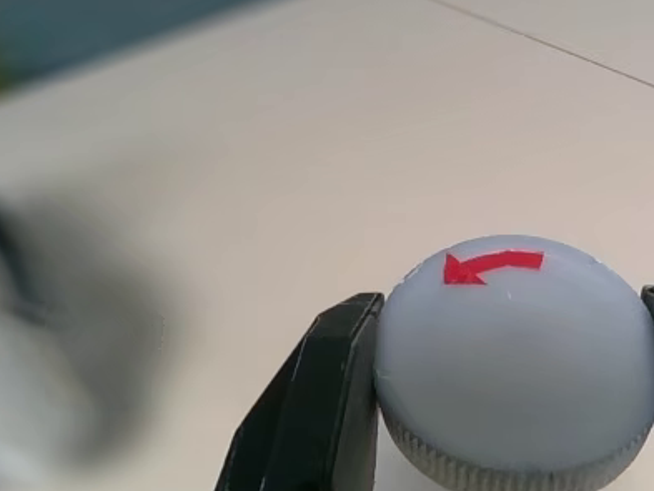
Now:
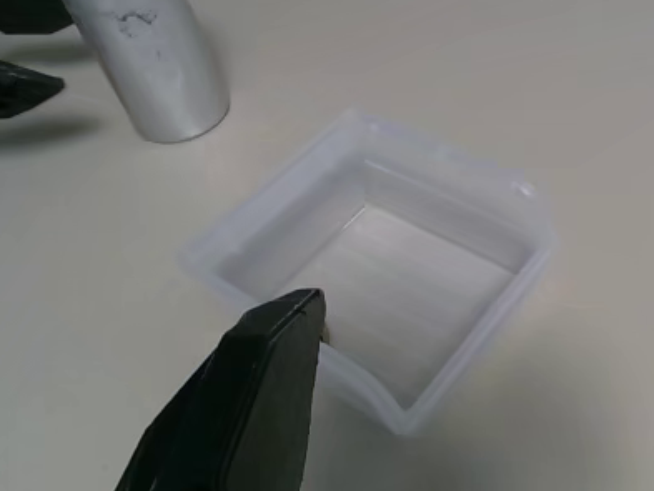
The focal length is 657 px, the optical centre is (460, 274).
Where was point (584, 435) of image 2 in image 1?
out of view
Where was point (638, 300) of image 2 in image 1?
out of view
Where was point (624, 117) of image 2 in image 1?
out of view
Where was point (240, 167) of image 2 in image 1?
hidden
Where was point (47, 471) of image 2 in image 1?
out of view
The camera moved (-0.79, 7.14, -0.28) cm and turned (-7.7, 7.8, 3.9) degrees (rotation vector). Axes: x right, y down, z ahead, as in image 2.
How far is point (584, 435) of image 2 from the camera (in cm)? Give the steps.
Same point in image 1: out of view, so can't triangulate
Depth by eye: about 22.4 cm
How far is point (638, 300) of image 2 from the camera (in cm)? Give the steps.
Same point in image 1: out of view, so can't triangulate
Depth by eye: about 25.8 cm
